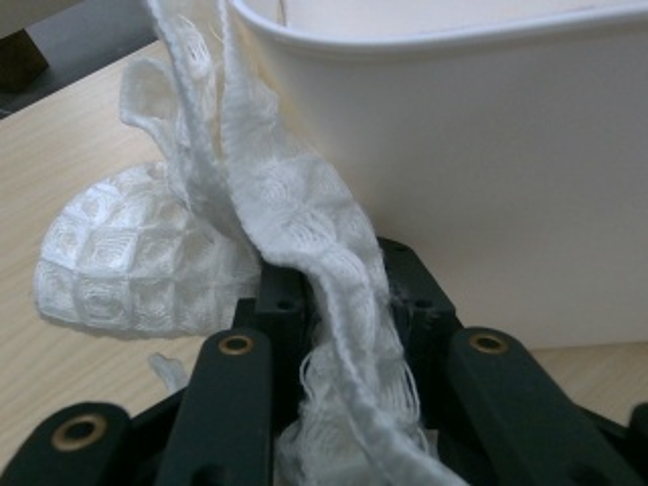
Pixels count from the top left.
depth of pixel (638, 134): 8.7 cm
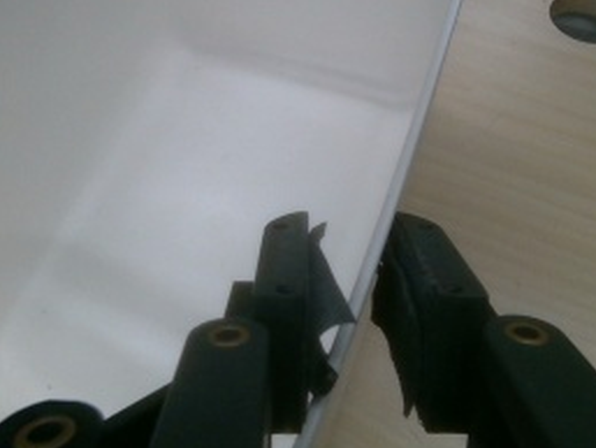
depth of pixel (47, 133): 26.0 cm
